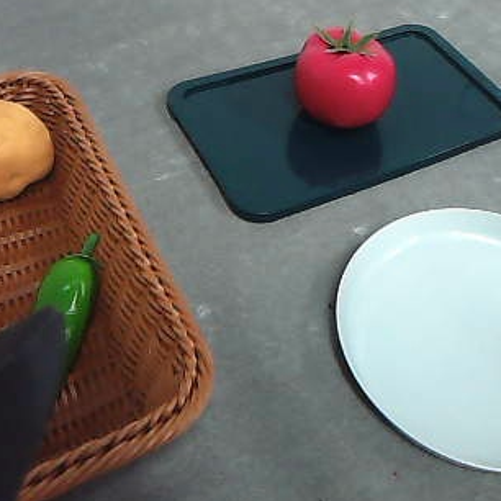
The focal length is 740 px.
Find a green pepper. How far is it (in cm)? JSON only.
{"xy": [71, 284], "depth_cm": 41.8}
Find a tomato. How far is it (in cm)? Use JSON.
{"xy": [343, 71], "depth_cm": 55.5}
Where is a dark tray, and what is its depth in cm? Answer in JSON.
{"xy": [277, 164], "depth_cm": 56.2}
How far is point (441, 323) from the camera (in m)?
0.472
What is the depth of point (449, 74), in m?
0.671
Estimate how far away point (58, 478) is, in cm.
32.6
